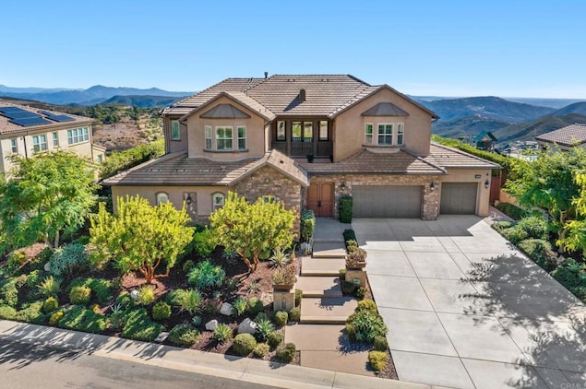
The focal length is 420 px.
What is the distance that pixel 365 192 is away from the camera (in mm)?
24683

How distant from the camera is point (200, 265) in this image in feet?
57.5

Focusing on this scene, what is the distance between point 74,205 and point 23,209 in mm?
2037

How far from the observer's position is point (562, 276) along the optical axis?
17292 millimetres

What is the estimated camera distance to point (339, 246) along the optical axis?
20300 millimetres

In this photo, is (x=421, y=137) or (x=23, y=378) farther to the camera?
(x=421, y=137)

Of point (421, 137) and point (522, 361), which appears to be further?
point (421, 137)

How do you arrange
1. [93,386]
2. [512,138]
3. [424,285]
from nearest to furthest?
[93,386], [424,285], [512,138]

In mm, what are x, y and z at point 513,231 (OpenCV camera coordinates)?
(11302, 1913, 21711)

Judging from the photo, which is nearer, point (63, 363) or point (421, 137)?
point (63, 363)

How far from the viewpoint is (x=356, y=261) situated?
52.8 ft

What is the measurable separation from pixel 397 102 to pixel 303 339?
1652 centimetres

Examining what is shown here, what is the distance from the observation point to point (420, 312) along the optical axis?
48.7ft

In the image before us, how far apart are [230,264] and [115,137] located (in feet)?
171

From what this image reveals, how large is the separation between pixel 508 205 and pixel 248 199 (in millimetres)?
16092

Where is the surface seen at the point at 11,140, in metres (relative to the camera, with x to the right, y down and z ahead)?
(-20.92, -4.02, 31.51)

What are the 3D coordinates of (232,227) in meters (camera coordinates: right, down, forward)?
(-2.33, 1.25, 16.26)

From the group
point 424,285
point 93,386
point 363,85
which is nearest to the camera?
point 93,386

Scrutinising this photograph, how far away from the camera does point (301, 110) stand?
2635cm

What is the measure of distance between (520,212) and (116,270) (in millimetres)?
21557

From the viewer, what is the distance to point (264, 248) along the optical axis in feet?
53.4

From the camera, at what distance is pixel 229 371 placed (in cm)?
1215

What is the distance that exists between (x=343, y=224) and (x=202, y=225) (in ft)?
25.4
